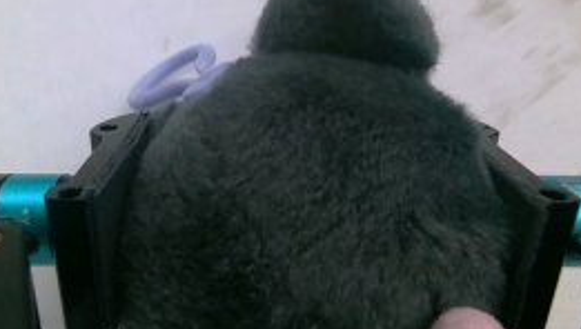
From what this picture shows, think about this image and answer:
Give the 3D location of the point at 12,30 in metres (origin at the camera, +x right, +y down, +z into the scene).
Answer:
(-0.091, -0.044, 0.147)

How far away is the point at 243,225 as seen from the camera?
71mm

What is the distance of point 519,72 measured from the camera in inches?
6.47

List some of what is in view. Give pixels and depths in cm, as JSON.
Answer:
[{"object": "lilac clip", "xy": [170, 76], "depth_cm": 14.7}, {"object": "dark grey plush toy", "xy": [319, 210], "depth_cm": 7.1}]

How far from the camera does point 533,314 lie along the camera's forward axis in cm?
8.0

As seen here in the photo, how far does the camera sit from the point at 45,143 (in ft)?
0.438

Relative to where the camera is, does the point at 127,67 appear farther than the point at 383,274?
Yes

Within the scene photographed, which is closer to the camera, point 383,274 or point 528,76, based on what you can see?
point 383,274

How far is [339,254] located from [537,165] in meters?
0.105

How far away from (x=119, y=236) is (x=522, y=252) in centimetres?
6.4

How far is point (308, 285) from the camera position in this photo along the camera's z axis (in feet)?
0.225

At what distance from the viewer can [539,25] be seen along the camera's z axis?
17.4cm

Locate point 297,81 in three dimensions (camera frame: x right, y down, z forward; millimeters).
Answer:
(1, -14, 79)

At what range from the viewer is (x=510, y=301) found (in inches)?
3.17

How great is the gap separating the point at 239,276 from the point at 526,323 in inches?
1.84

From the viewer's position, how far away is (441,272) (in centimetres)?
7.0

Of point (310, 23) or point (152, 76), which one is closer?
point (310, 23)

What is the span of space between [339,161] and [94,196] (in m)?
0.038
